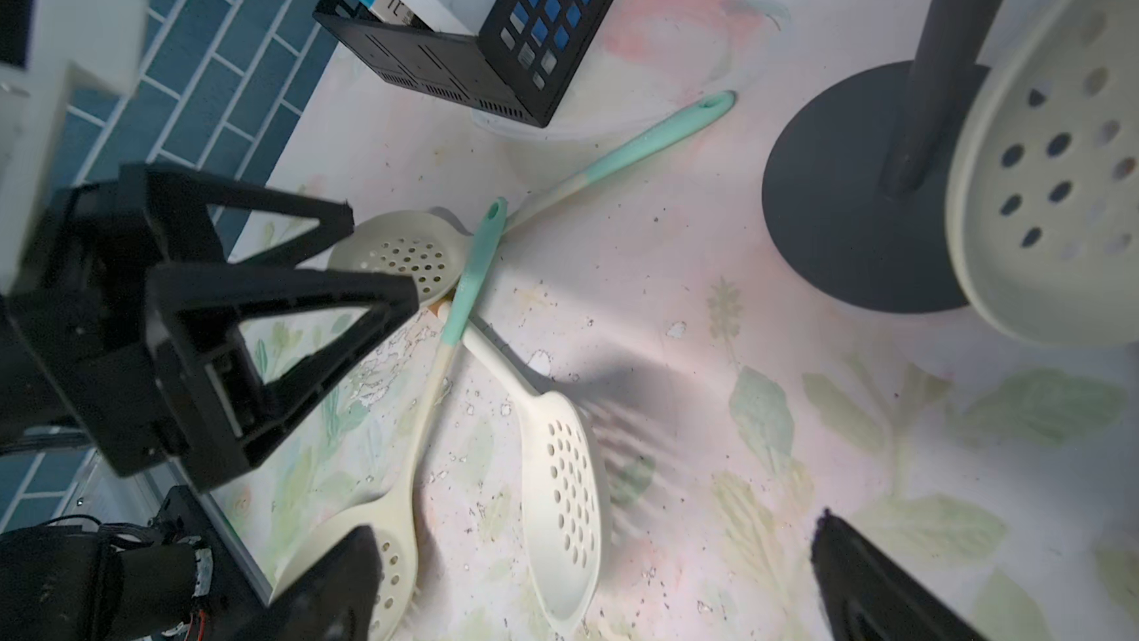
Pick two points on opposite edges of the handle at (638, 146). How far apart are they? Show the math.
Physical size ≈ 17.9 cm
Endpoints: (514, 212), (735, 96)
Size in the image = √((735 - 514)² + (212 - 96)²) = 250 px
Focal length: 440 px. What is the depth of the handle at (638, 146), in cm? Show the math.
Depth = focal length × physical size / size in the image = 440 × 17.9 / 250 = 31.5 cm
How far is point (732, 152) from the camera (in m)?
0.295
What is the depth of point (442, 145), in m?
0.430
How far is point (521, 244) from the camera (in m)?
0.350
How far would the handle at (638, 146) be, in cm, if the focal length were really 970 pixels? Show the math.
Depth = focal length × physical size / size in the image = 970 × 17.9 / 250 = 69.5 cm
